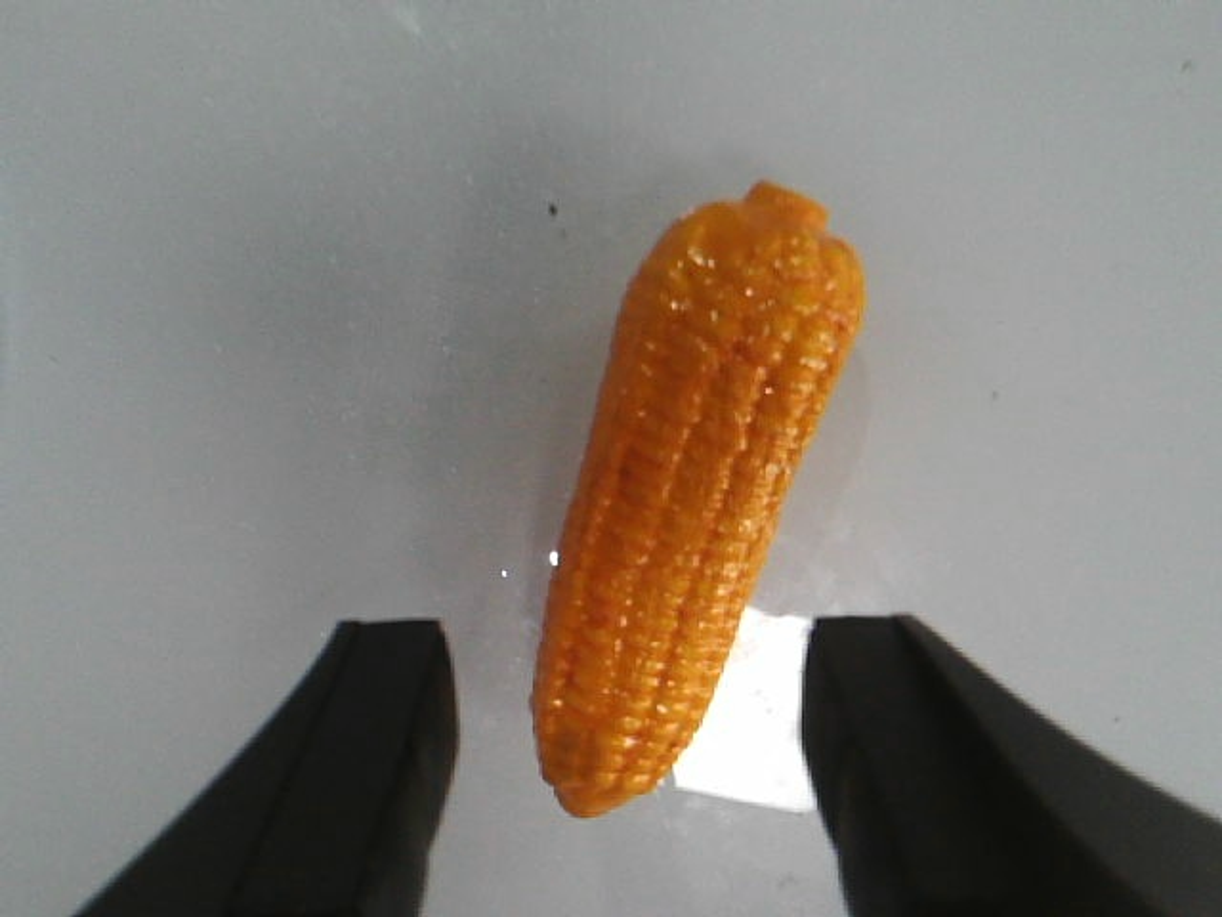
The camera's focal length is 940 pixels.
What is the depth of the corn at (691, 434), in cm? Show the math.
Physical size ≈ 12.6 cm
Edge pixels: (552, 785), (789, 191)
Apparent size = √((789 − 552)² + (785 − 191)²) = 640 px
Depth = focal length × physical size / apparent size = 940 × 12.6 / 640 = 18.5 cm
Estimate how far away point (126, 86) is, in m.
0.214
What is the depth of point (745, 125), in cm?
21.0
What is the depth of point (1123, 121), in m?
0.207
